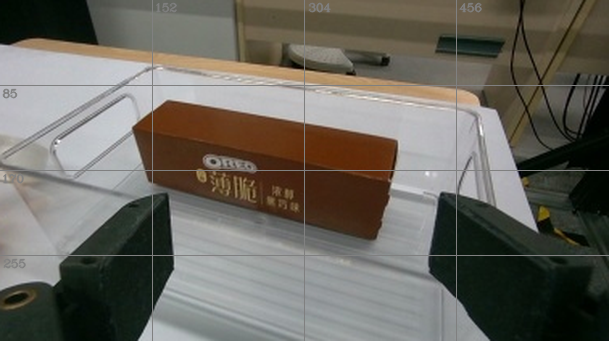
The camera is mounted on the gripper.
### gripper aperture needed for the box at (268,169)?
67 mm

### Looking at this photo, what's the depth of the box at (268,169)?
233 mm

